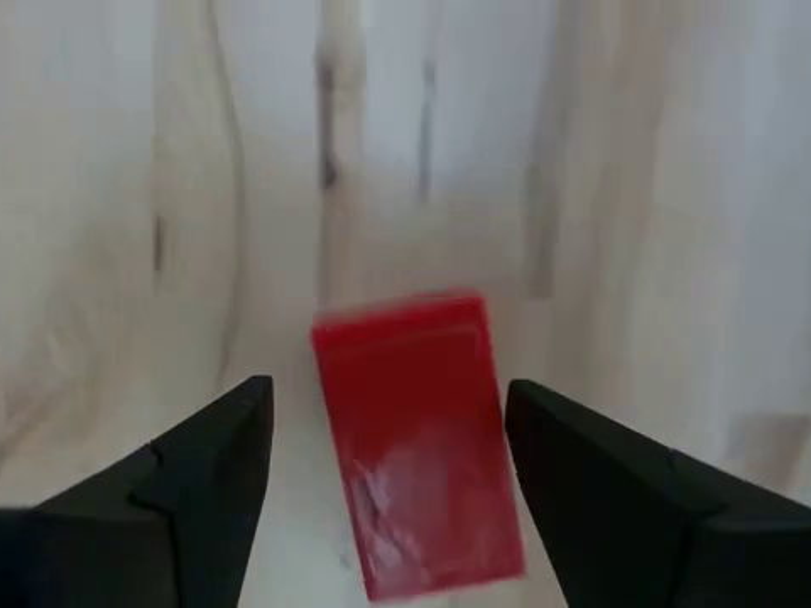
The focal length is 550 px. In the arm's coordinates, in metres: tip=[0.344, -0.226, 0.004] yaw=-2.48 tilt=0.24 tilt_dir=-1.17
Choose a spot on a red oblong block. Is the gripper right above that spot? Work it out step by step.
Red oblong block: at (418, 436)
Spot straight below the gripper: (393, 400)
Gap right in the picture ≈ 0.005 m
Gap up in the picture ≈ -0.006 m
Picture right, in the arm's axes = (cos(yaw), sin(yaw)) = (cos(-2.48), sin(-2.48)) = (-0.789, -0.614)
Picture up, in the arm's axes = (-sin(yaw), cos(yaw)) = (0.614, -0.789)
Move = gap right × picture right + gap up × picture up = 0.005 × (-0.789, -0.614) + (-0.006) × (0.614, -0.789) = (-0.008, 0.002) m
Target = tip + move = (0.344, -0.226) + (-0.008, 0.002) = (0.336, -0.224) m
Distance to move = √((-0.008)² + 0.002²) = 0.008 m
Lined up (within 0.02 m)? 0.008 < 0.02, so yes
